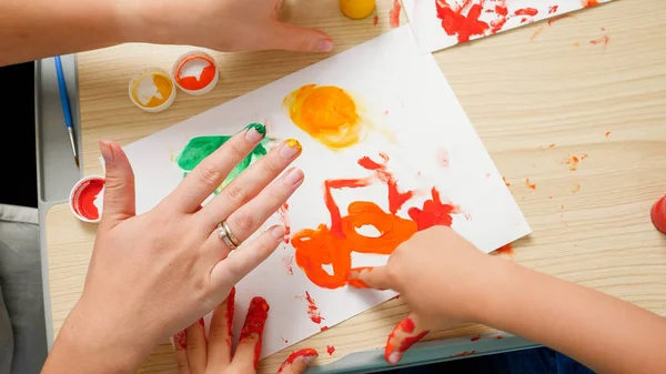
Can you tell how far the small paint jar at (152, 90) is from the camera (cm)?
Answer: 59.7 cm
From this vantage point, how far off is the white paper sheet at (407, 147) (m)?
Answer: 0.591 m
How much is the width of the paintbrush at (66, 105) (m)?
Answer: 0.006 m
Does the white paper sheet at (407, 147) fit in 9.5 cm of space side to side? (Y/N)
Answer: N
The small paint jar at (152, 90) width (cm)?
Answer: 3.9 cm
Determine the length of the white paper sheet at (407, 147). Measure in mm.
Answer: 300 mm
